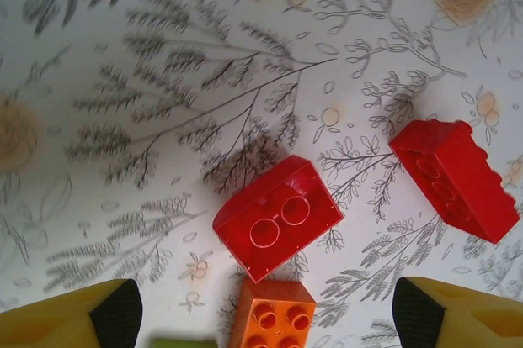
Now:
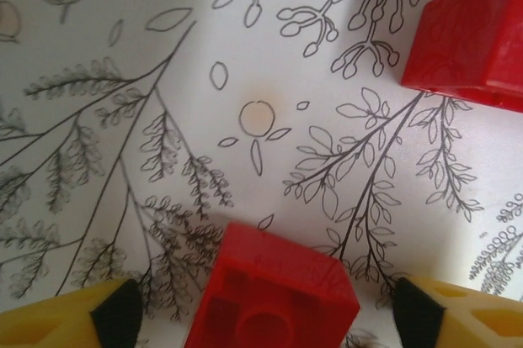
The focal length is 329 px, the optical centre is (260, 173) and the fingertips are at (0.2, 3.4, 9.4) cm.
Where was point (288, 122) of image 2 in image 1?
[340, 128]
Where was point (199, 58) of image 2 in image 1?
[326, 73]
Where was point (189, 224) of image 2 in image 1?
[266, 143]
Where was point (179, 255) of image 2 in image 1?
[248, 157]
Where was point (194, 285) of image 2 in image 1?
[243, 178]
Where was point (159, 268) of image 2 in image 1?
[232, 156]
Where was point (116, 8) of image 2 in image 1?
[310, 27]
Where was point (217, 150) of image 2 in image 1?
[305, 118]
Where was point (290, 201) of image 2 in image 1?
[318, 164]
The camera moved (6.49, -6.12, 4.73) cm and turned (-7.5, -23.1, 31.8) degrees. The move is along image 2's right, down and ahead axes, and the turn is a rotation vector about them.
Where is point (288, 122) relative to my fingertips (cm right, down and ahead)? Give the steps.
In image 1: (340, 128)
Lens distortion: small
Corrected for the turn = (340, 128) rotated by (7.5, 23.1, -31.8) degrees = (443, -14)
Disparity in x = 443 − 288 = 155 px
Pixels from centre = 443 − 260 = 183 px
Depth = (focal length × move right − pixels from centre × move ahead) / disparity = (329 × 6.49 − 183 × 4.73) / 155 = (2135.21 − 865.59) / 155 = 1269.62 / 155 = 8.2 cm
Right of the camera = (x − centre x) × depth / focal length = (288 − 260) × 8.2 / 329 = 0.7 cm
Down from the camera = (y − centre y) × depth / focal length = (122 − 173) × 8.2 / 329 = -1.3 cm
Offset = (right, down, depth) − fingertips = (0.7, -1.3, 8.2) − (0.2, 3.4, 9.4) = (0.5, -4.7, -1.2) cm
Is that point where the fingertips would close? no
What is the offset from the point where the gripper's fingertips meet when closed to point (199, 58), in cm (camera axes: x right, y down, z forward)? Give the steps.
In image 1: (326, 73)
Lens distortion: small
Corrected for the turn = (326, 73) rotated by (7.5, 23.1, -31.8) degrees = (391, -58)
Disparity in x = 391 − 199 = 192 px
Pixels from centre = 391 − 260 = 131 px
Depth = (focal length × move right − pixels from centre × move ahead) / disparity = (329 × 6.49 − 131 × 4.73) / 192 = (2135.21 − 619.63) / 192 = 1515.58 / 192 = 7.9 cm
Right of the camera = (x − centre x) × depth / focal length = (199 − 260) × 7.9 / 329 = -1.5 cm
Down from the camera = (y − centre y) × depth / focal length = (58 − 173) × 7.9 / 329 = -2.8 cm
Offset = (right, down, depth) − fingertips = (-1.5, -2.8, 7.9) − (0.2, 3.4, 9.4) = (-1.7, -6.2, -1.5) cm
Is that point where the fingertips would close? no
